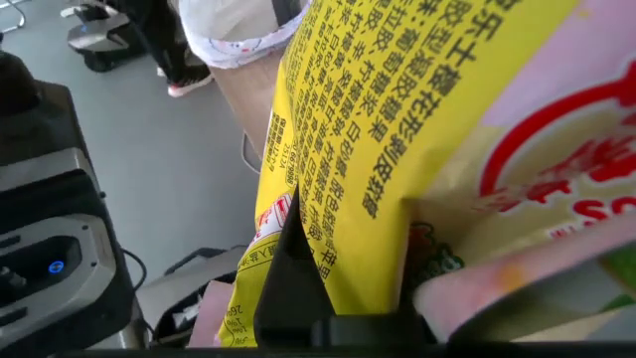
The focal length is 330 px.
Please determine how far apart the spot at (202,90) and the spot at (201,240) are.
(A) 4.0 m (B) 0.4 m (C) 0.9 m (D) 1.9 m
C
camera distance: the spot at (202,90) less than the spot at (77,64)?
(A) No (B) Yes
B
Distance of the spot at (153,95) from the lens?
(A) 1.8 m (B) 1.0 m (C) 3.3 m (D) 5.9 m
A
